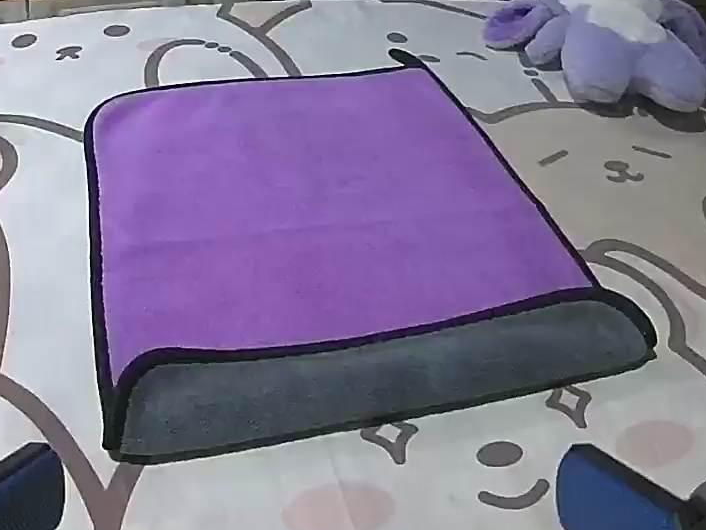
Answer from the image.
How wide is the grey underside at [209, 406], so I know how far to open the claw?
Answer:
41 millimeters
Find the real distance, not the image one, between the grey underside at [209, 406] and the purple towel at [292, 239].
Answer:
138 millimeters
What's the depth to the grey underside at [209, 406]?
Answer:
343 millimeters
